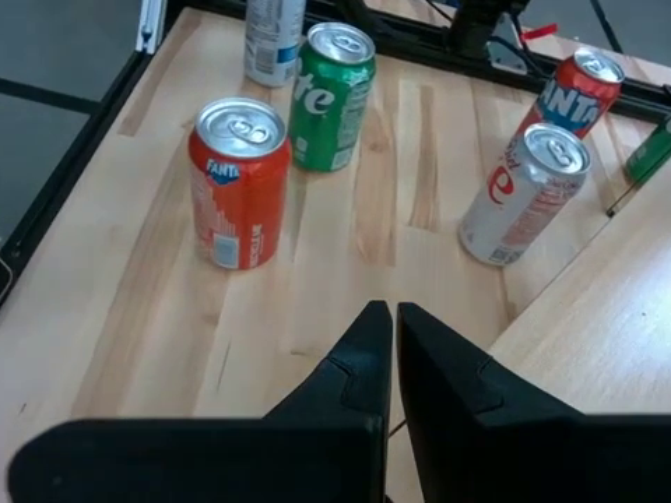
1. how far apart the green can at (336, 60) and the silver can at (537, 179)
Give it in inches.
6.9 inches
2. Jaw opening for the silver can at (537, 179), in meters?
0.060 meters
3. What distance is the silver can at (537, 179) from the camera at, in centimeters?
33.4 centimeters
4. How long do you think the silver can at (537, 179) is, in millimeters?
126 millimeters
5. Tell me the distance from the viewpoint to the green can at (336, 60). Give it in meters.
0.346 meters
